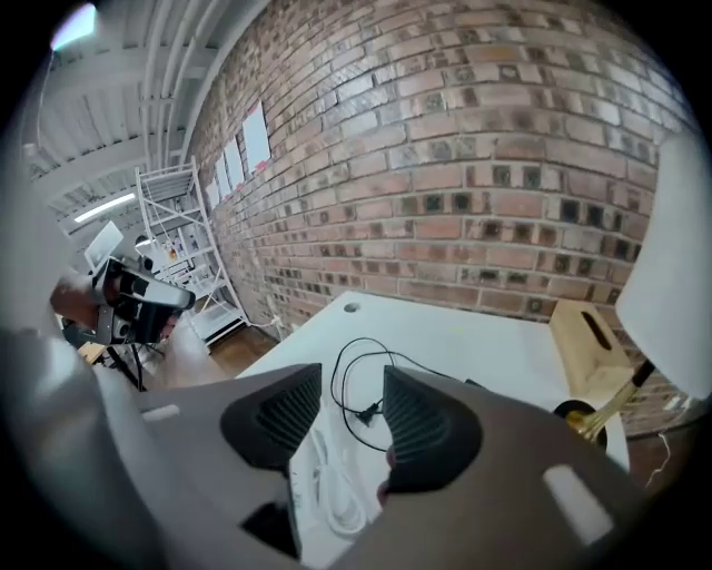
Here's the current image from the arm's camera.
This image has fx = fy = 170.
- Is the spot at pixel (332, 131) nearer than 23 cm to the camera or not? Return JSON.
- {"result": false}
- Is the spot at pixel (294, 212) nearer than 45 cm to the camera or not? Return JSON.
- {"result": false}
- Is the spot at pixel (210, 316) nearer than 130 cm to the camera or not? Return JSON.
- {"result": false}
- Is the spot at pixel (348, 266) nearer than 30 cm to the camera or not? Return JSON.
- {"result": false}
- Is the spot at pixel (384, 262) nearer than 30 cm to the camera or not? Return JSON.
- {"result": false}
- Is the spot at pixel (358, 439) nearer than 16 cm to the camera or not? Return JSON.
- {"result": false}
